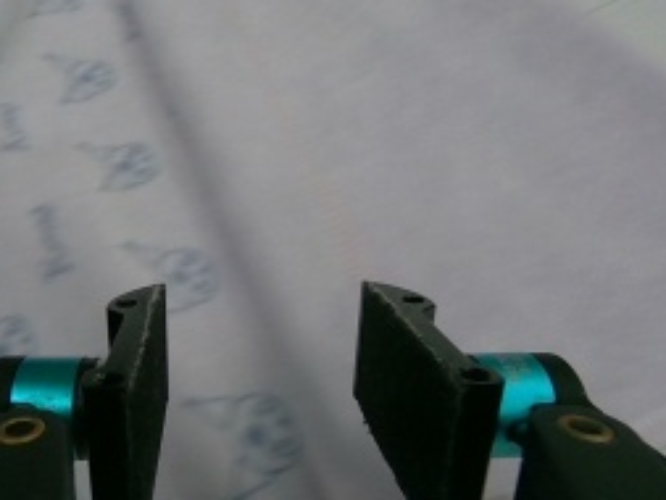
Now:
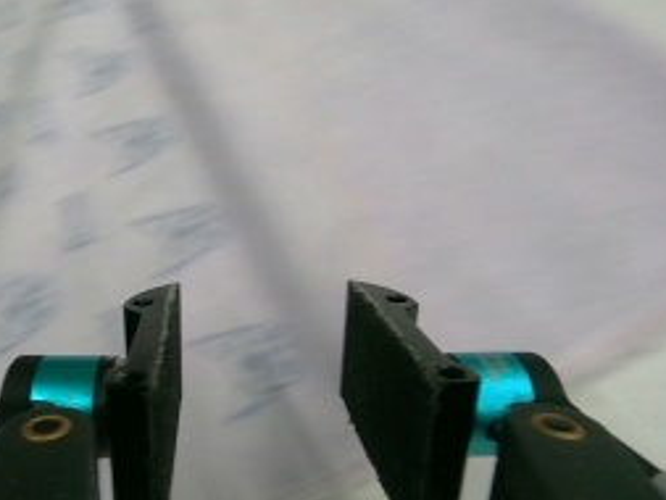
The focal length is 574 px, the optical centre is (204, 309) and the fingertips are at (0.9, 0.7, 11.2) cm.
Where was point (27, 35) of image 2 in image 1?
[4, 31]
